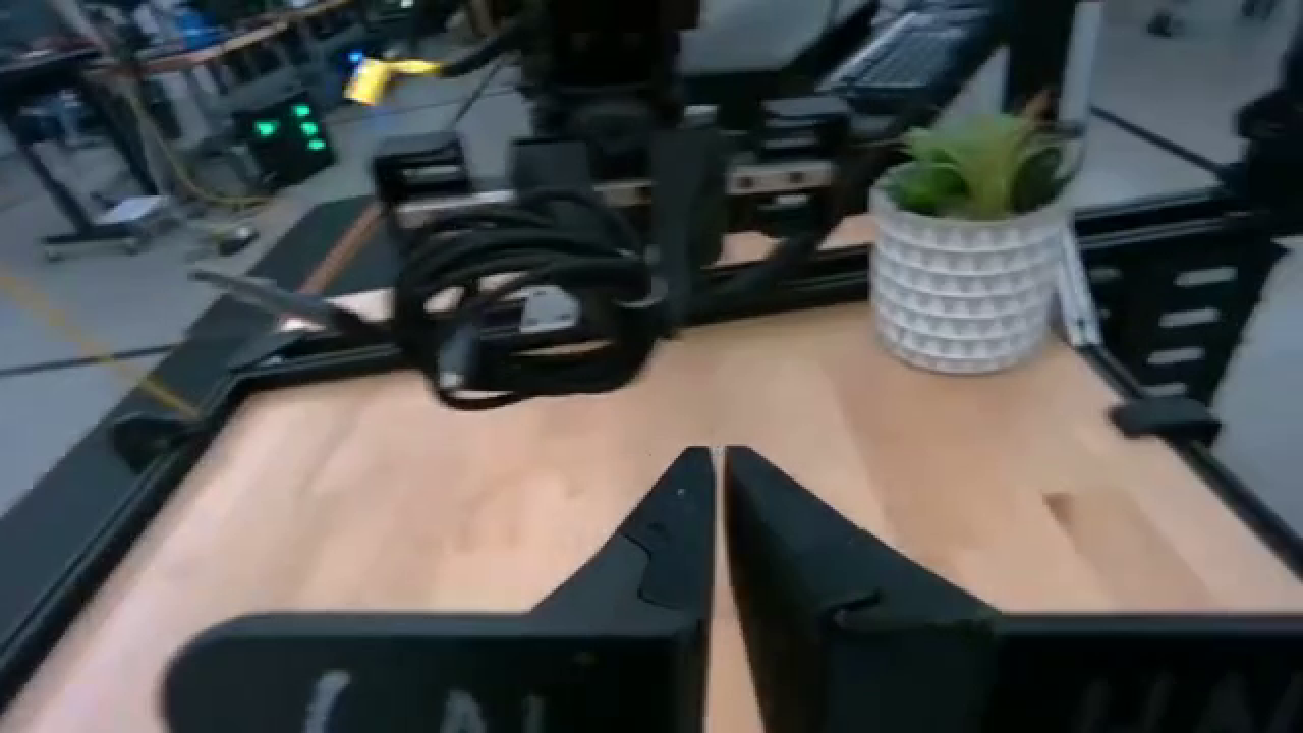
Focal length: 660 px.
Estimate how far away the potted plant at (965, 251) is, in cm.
47.0
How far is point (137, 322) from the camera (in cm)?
295.8
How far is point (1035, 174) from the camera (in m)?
0.444
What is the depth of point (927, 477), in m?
0.432
